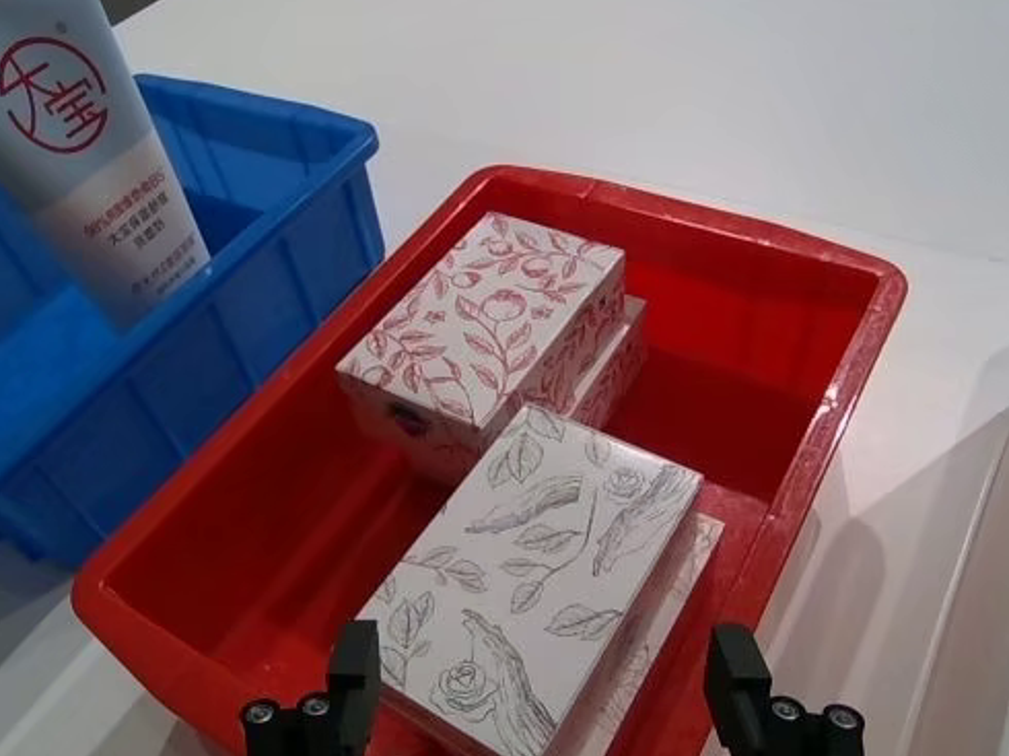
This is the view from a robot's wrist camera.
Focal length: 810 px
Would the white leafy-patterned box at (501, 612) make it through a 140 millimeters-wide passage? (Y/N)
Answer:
Y
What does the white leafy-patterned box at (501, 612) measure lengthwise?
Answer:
Along its longest axis, the white leafy-patterned box at (501, 612) measures 108 millimeters.
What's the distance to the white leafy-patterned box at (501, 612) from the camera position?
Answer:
The camera's distance to the white leafy-patterned box at (501, 612) comes out to 235 millimeters.
